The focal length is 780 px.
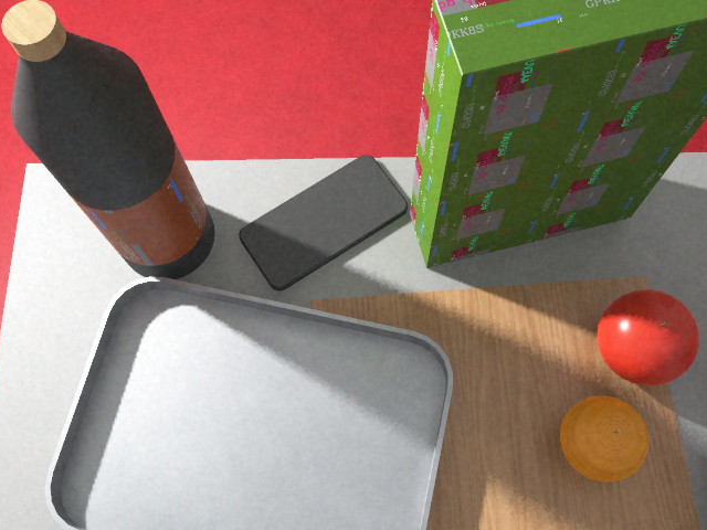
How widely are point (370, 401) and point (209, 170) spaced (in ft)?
0.887

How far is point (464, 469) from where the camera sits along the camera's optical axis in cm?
64.4

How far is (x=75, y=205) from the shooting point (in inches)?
29.05

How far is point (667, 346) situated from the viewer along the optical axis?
60.4cm

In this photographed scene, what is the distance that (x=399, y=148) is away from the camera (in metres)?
1.600

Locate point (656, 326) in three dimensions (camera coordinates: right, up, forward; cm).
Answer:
(23.6, -4.8, 60.8)

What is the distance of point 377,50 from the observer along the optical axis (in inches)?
66.33

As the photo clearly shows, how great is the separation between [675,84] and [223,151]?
1215 mm

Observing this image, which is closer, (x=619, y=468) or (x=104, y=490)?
(x=619, y=468)

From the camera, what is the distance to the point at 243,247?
0.719 meters

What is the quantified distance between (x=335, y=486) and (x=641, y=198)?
358 millimetres

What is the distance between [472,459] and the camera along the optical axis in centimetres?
64.7

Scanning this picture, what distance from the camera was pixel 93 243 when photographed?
72.4cm

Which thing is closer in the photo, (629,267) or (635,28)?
(635,28)

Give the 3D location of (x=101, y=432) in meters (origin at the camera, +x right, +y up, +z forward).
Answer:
(-0.213, -0.141, 0.659)

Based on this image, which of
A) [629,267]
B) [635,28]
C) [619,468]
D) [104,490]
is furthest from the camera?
[629,267]

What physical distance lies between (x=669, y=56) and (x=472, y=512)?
378mm
